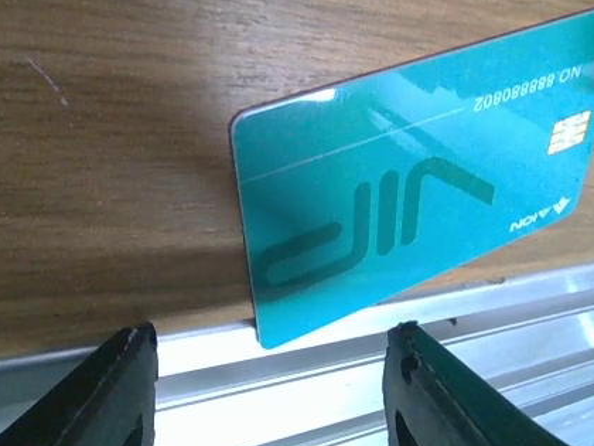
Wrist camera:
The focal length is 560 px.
How far is the teal credit card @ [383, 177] from me, looking through this camera (cm)? Tell me briefly.
Answer:
It's 10.2 centimeters away.
Looking at the image, is the teal credit card situated on the gripper's left or right? Tell me briefly.
Answer:
right
